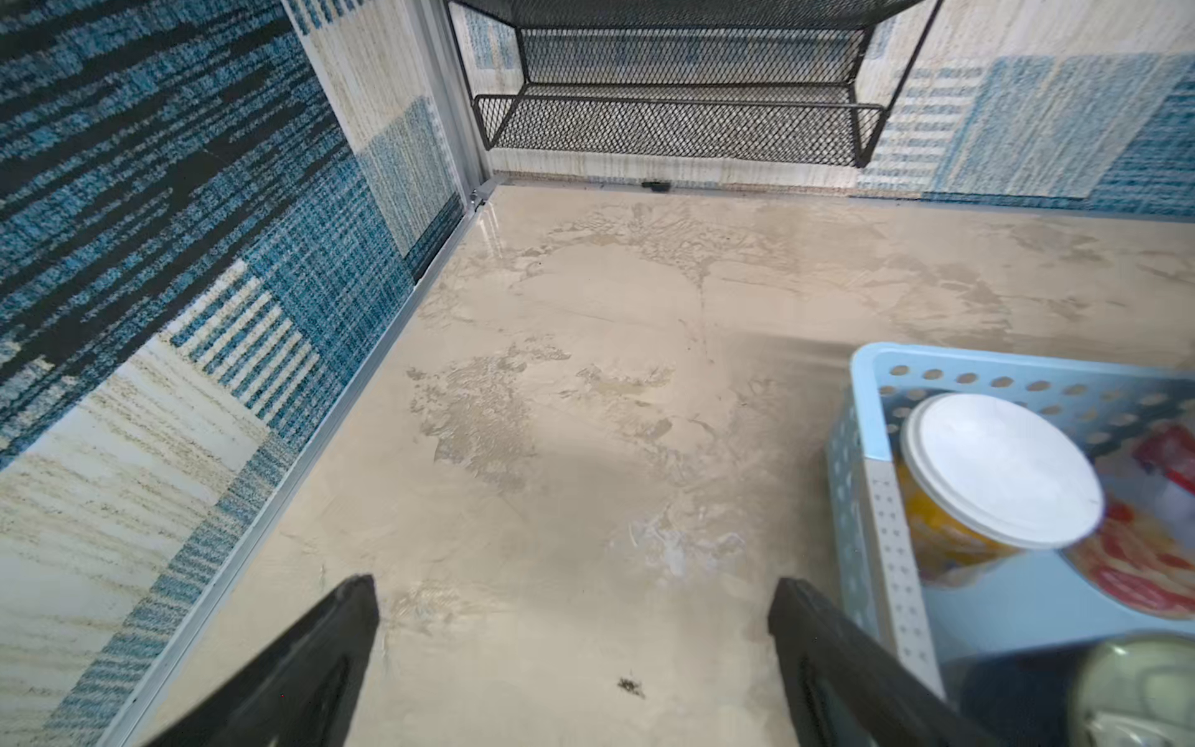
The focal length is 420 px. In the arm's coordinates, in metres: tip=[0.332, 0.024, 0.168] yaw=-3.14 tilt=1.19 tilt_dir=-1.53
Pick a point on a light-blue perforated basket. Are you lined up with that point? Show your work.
Light-blue perforated basket: pixel (877, 561)
Going straight down, the gripper lands at: (609, 684)
Gap right in the image ≈ 0.106 m
Gap up in the image ≈ 0.027 m
Image right, in the arm's axes = (cos(yaw), sin(yaw)) = (cos(-3.14), sin(-3.14)) = (-1.000, -0.002)
Image up, in the arm's axes = (-sin(yaw), cos(yaw)) = (0.002, -1.000)
Move = gap right * image right + gap up * image up = 0.106 * (-1.000, -0.002) + 0.027 * (0.002, -1.000) = (-0.106, -0.027) m
New position = tip + move = (0.332, 0.024) + (-0.106, -0.027) = (0.226, -0.003) m
Length of the move = sqrt((-0.106)^2 + (-0.027)^2) = 0.109 m
Lined up (within 0.02 m)? 0.109 >= 0.02, so no
